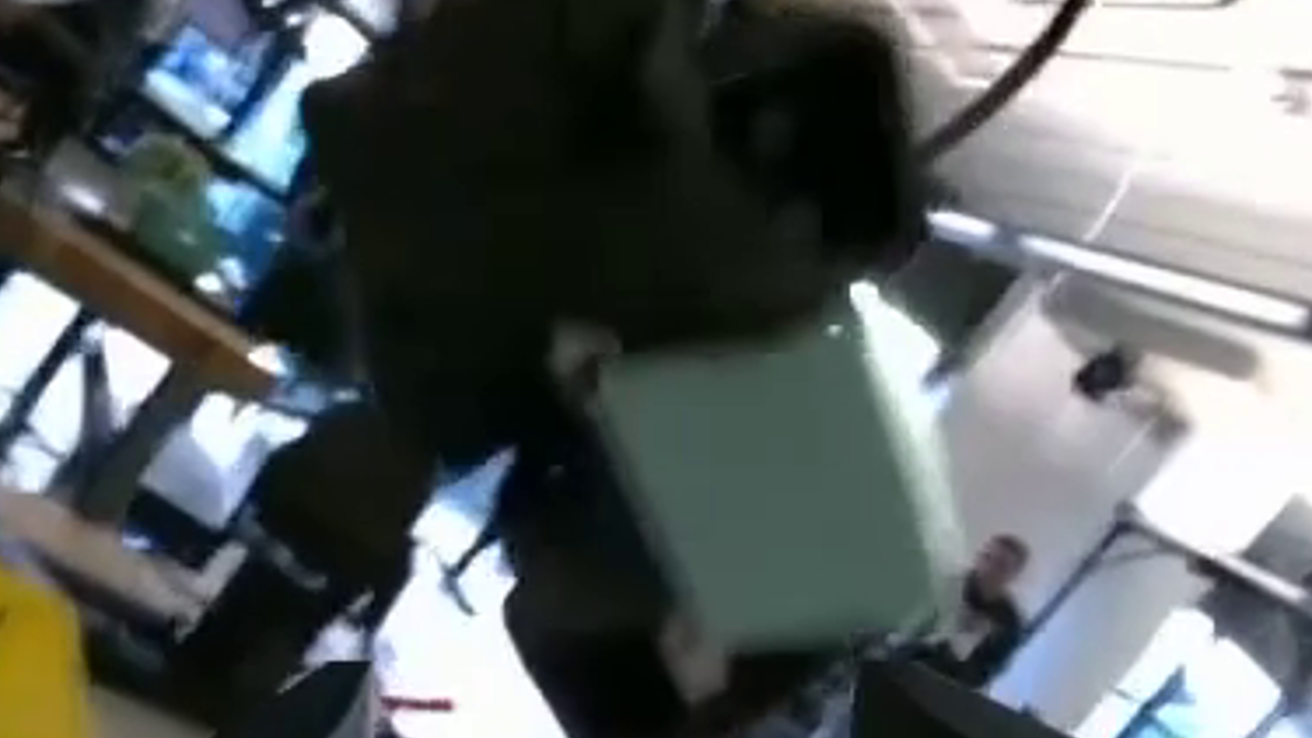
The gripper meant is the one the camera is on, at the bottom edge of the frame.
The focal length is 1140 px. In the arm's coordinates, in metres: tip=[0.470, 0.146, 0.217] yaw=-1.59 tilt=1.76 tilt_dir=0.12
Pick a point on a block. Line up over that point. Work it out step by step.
Block: pixel (774, 487)
Spot straight below the gripper: below the picture
Gap right in the picture ≈ 0.002 m
Gap up in the picture ≈ 0.019 m
Picture right, in the arm's axes = (cos(yaw), sin(yaw)) = (cos(-1.59), sin(-1.59)) = (-0.019, -1.000)
Picture up, in the arm's axes = (-sin(yaw), cos(yaw)) = (1.000, -0.019)
Move = gap right × picture right + gap up × picture up = 0.002 × (-0.019, -1.000) + 0.019 × (1.000, -0.019) = (0.019, -0.002) m
New position = tip + move = (0.470, 0.146) + (0.019, -0.002) = (0.489, 0.144) m
Distance to move = √(0.019² + (-0.002)²) = 0.019 m
Lined up already (within 0.02 m)? 0.019 < 0.02, so yes
